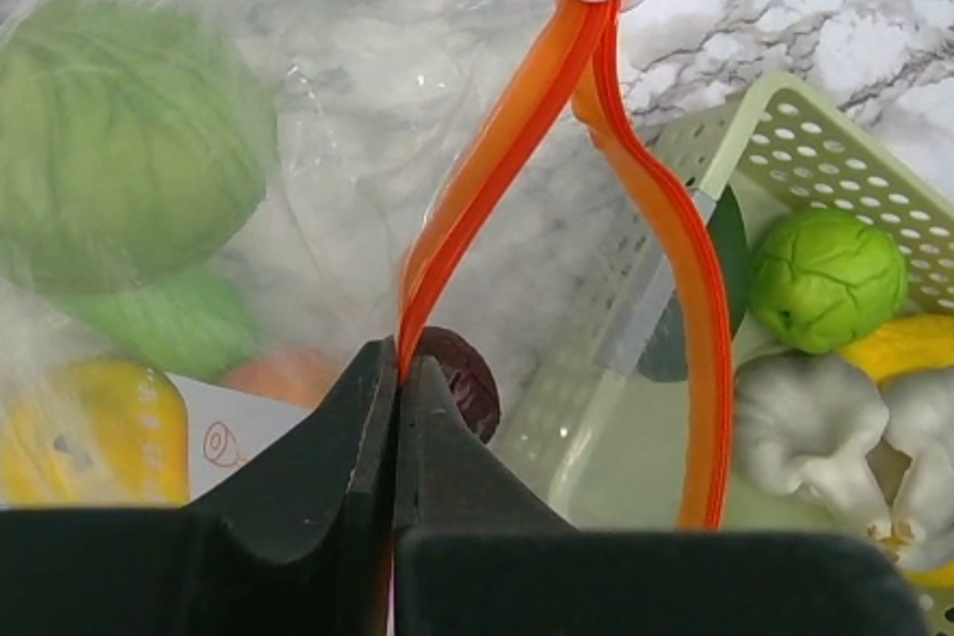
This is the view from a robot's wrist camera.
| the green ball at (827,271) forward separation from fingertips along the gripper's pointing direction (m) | 0.165 |
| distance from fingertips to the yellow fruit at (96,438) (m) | 0.214 |
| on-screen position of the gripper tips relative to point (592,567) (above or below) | above |
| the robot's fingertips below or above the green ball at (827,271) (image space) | below |
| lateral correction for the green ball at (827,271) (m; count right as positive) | 0.187 |
